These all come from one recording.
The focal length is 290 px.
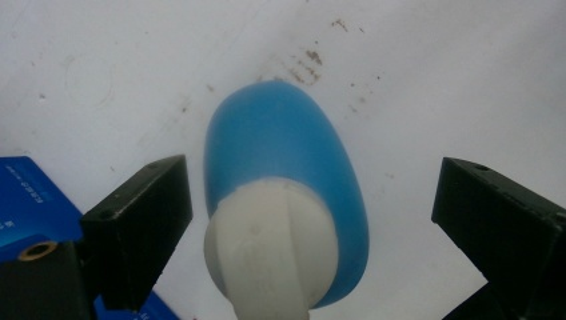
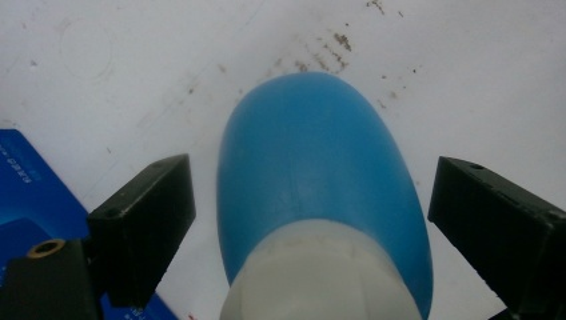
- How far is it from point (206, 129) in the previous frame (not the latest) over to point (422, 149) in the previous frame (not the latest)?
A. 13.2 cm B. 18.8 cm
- B.
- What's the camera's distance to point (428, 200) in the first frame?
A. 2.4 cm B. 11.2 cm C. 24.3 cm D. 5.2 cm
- C.
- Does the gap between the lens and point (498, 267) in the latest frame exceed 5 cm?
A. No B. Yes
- B.
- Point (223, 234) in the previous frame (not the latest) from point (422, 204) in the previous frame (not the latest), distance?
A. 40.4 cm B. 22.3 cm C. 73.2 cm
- B.
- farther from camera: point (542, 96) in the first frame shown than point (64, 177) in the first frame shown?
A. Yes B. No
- B.
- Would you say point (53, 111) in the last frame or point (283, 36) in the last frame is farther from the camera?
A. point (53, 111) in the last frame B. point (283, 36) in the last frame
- A.
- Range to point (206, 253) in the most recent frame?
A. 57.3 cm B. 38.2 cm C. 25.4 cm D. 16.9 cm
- C.
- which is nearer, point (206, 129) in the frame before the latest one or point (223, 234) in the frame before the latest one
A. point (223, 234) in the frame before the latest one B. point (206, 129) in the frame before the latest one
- A.
